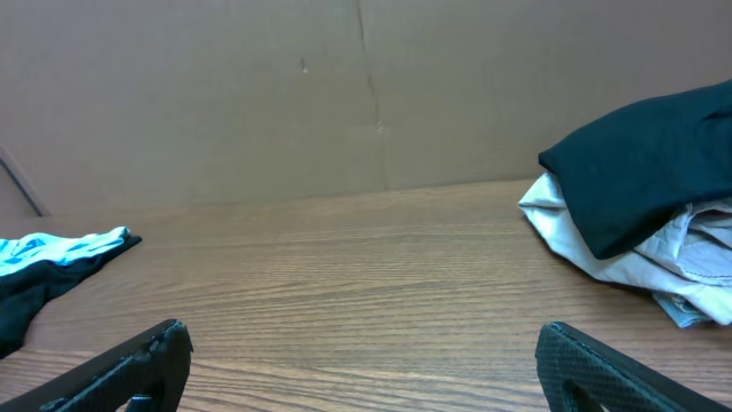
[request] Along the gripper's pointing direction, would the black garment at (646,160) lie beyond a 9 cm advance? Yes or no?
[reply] Yes.
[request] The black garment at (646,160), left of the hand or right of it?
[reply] Right.
